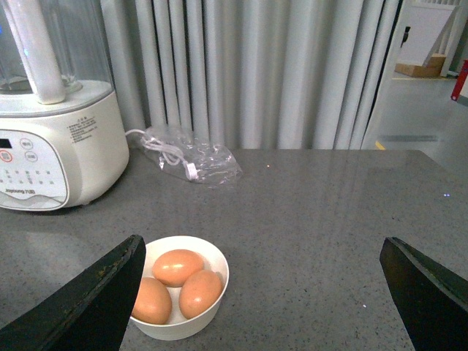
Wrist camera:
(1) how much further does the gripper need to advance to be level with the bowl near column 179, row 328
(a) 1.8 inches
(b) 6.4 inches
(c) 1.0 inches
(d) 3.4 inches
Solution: d
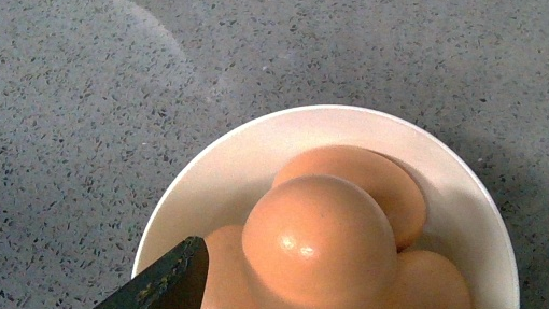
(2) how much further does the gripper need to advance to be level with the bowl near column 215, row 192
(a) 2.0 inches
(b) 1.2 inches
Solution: a
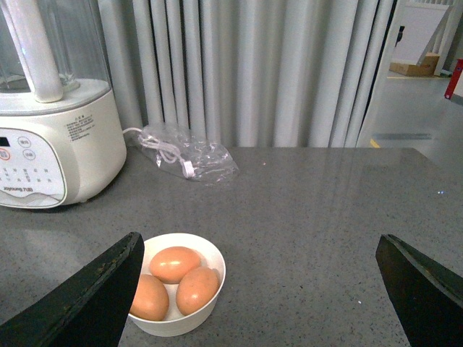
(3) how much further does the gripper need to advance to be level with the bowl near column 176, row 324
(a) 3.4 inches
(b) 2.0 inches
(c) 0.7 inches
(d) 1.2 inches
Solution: a
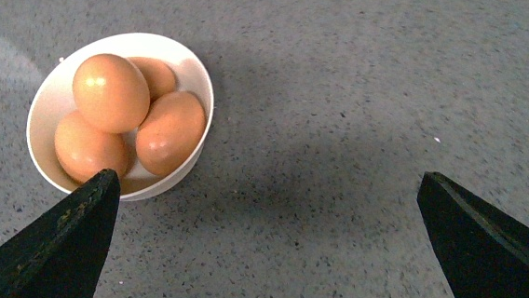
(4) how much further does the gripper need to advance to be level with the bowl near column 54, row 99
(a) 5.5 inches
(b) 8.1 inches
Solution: a
